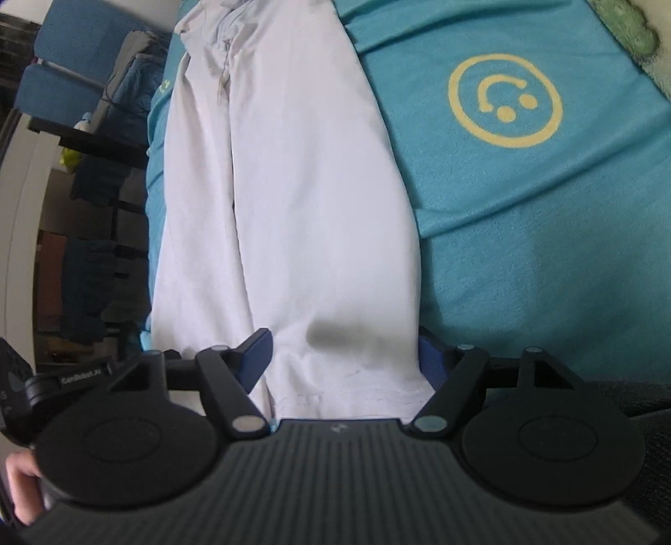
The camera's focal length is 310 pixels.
(1) What is the direct line distance between the surface at (457,141) and the surface at (383,345), in meters? A rough figure will do.
Solution: ~0.13 m
(2) What's nearer the camera in this picture, the surface at (522,238) or the surface at (131,488)?
Solution: the surface at (131,488)
(3) What's the camera depth reading for the surface at (383,345), in meters? A rough figure will do.
Solution: ~0.15 m
(4) Which of these is closer to the viewer: the surface at (548,382) or the surface at (457,141)?
Solution: the surface at (548,382)
(5) I want to know how far the surface at (496,224) is from the camera. Report lengths in meters. A rough figure will do.
Solution: ~0.16 m
(6) How far is the surface at (435,77) from me, looking through this camera, in meters? A rough figure will do.
Solution: ~0.18 m
